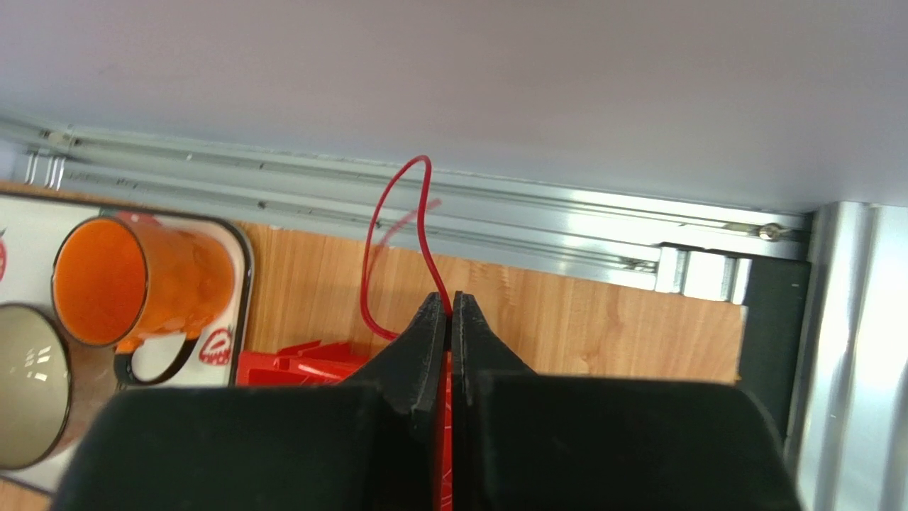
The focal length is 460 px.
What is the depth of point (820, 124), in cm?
17.5
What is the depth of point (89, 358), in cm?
35.5
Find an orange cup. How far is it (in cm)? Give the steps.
Location: (156, 293)
Opposite edges: (92, 345), (177, 229)
Span in the image = sqrt((177 - 92)^2 + (345 - 229)^2) = 144 px
Real span: about 9.6 cm
Depth = focal length * real span / span in the image = 460 * 9.6 / 144 = 30.7 cm
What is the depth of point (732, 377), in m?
0.281
